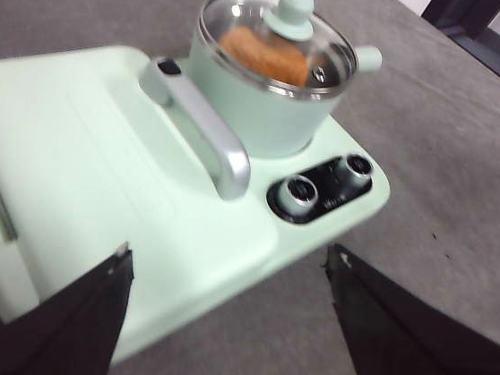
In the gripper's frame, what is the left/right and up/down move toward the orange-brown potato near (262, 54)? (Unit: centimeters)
2.8cm to the right; 3.3cm up.
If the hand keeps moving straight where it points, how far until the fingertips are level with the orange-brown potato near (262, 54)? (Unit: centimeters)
27.9cm.
